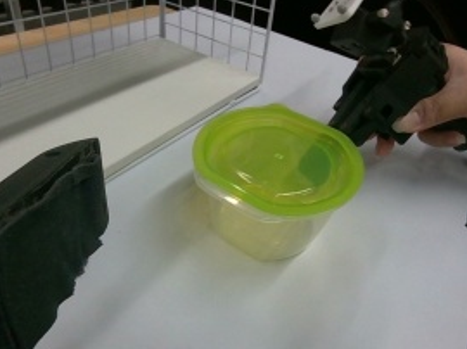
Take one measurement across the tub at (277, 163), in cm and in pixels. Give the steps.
Actual size ≈ 9.7 cm
Edges: (216, 227), (315, 121)
Size in the image = √((315 - 216)² + (227 - 121)²) = 145 px
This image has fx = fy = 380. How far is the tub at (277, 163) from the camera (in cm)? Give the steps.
Depth = focal length · actual size / size in the image = 380 · 9.7 / 145 = 25.4 cm
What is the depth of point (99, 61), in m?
0.402
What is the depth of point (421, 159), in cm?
36.1
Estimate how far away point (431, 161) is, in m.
0.362
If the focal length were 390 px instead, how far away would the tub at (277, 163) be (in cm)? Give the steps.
Depth = focal length · actual size / size in the image = 390 · 9.7 / 145 = 26.1 cm
